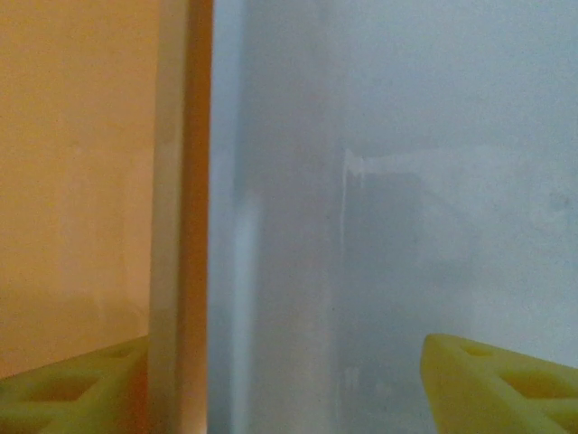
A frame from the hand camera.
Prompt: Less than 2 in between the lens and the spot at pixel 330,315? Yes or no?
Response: No

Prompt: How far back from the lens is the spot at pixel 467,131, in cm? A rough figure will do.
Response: 11 cm or so.

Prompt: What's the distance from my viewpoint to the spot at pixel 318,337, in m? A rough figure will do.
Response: Approximately 0.12 m.

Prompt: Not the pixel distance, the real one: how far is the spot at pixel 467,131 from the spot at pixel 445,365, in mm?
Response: Roughly 71 mm.

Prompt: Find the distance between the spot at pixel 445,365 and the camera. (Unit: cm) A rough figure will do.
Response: Maybe 8 cm.

